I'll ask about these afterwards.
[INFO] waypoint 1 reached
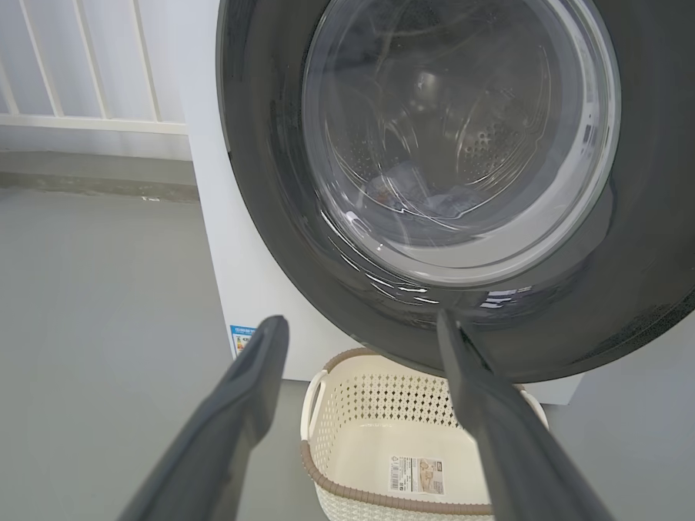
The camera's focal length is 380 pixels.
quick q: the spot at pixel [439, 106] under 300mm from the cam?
No
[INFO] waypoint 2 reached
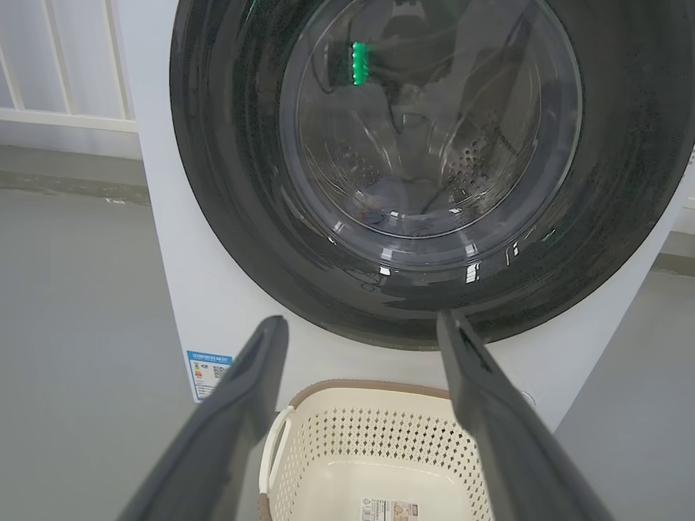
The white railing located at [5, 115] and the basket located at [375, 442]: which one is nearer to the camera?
The basket
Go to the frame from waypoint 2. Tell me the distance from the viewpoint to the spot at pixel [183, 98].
Roughly 339mm
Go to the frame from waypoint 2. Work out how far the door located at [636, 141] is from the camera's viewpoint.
Roughly 315mm
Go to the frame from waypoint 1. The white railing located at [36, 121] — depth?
Roughly 1201mm
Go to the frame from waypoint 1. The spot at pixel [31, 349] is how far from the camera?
Roughly 725mm
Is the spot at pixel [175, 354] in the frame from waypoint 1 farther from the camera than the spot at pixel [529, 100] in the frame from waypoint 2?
Yes
